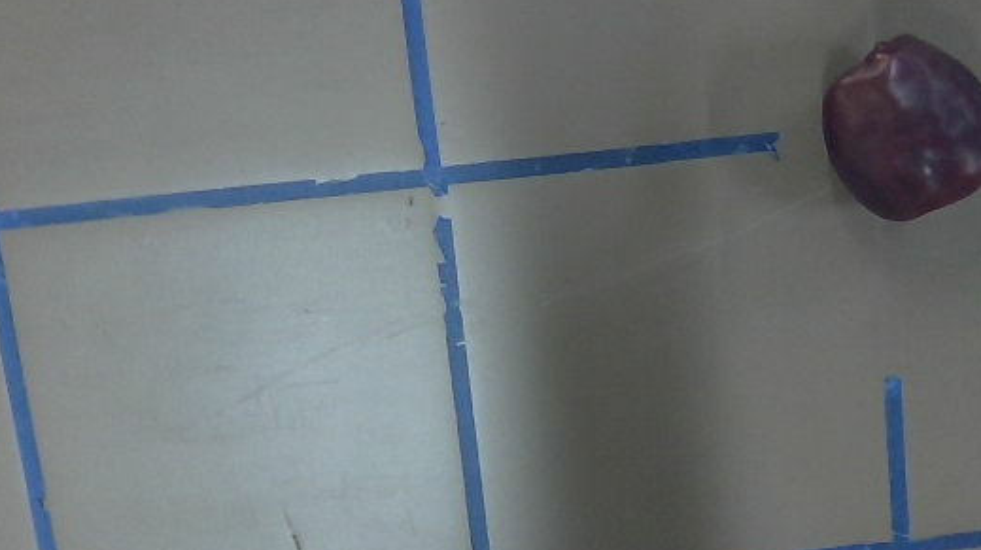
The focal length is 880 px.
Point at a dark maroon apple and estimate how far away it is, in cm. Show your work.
Pixel: (915, 127)
Edges: (854, 67), (966, 195)
Span in pixels = sqrt((966 - 854)**2 + (195 - 67)**2) = 170 px
Actual span ~ 8.1 cm
Distance from the camera = focal length * actual span / span in pixels = 880 * 8.1 / 170 = 41.9 cm
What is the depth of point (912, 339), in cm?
48.7
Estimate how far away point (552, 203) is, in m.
0.470
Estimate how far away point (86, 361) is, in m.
0.474
